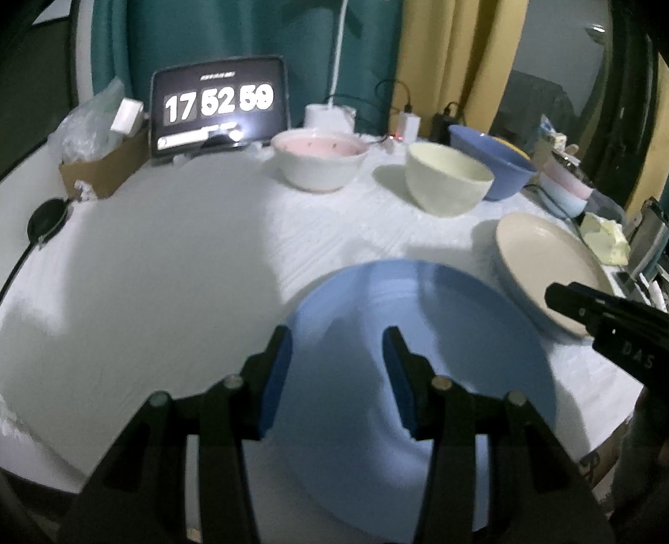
distance from the white table near (166,271) to point (126,288) = 4.4 centimetres.
distance camera to the round flat blue plate near (421,334) = 17.5 centimetres.
point (126,288) depth = 17.6 centimetres.
camera-nearest of point (194,77) and point (343,258) = Point (343,258).
camera range to the white table near (166,271) = 19.6 centimetres.
